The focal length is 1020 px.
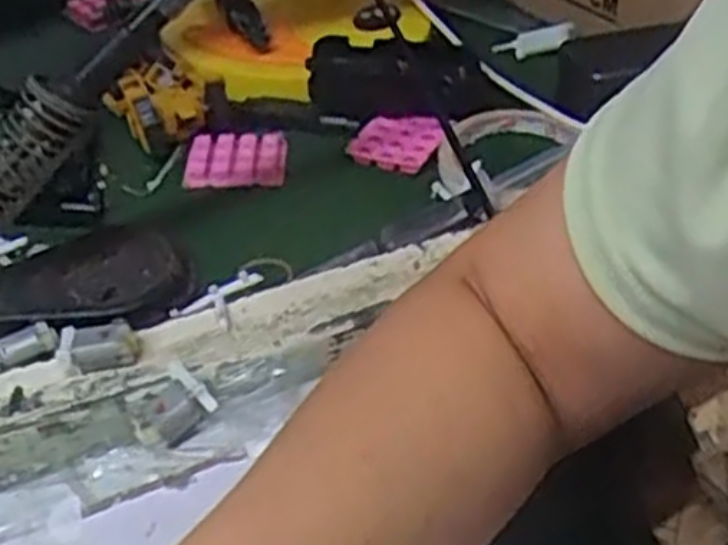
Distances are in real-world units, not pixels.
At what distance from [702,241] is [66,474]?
0.970 ft

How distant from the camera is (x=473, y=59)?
0.671 m

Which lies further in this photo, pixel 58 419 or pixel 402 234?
pixel 402 234

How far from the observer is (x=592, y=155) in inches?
12.85

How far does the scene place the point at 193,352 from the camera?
48.0 cm

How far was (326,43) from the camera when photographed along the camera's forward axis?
2.136 ft

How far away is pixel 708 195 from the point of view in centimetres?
27.9

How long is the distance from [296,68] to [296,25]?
4.6 cm

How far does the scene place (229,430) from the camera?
45.7 centimetres

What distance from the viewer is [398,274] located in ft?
1.703

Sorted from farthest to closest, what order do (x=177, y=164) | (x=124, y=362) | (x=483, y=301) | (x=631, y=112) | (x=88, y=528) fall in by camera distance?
(x=177, y=164), (x=124, y=362), (x=88, y=528), (x=483, y=301), (x=631, y=112)

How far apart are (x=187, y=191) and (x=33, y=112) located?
15.5 centimetres

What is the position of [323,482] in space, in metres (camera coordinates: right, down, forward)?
(-0.012, 0.061, 0.297)

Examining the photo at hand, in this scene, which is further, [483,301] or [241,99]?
[241,99]

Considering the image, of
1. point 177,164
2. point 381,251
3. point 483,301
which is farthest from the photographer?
point 177,164

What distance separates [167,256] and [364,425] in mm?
252

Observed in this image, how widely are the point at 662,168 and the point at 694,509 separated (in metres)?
0.793

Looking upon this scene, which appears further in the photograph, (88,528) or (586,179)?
(88,528)

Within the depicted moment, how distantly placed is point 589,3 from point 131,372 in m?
0.429

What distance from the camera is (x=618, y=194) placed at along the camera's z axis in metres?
0.312

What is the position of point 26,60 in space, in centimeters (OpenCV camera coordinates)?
(-26.3, -16.5, 81.0)

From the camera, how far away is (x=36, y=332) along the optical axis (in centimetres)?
49.5

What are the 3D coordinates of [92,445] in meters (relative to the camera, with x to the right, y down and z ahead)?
(-0.120, 0.077, 0.459)
